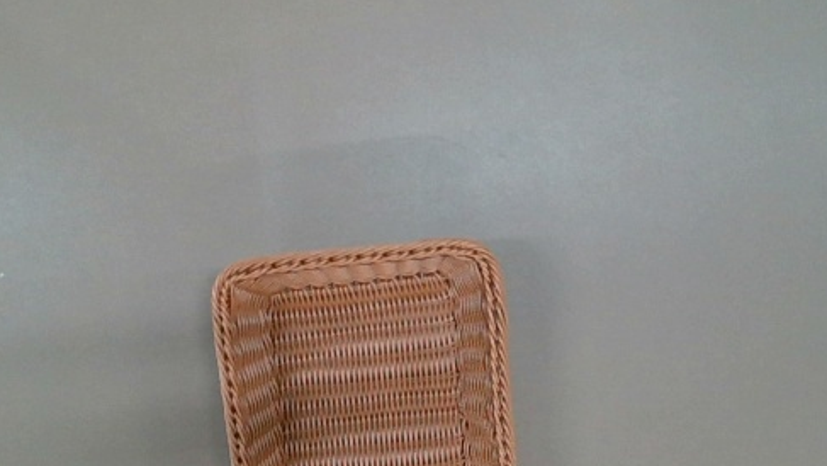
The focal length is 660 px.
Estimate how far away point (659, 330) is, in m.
0.614
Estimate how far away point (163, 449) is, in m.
0.626
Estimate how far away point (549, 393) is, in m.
0.620
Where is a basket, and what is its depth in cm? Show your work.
Pixel: (360, 358)
Edge pixels: (231, 452), (512, 425)
Span in the image = sqrt((512 - 231)^2 + (452 - 425)^2) = 282 px
True span ≈ 24.2 cm
Distance = focal length * true span / span in the image = 660 * 24.2 / 282 = 56.6 cm
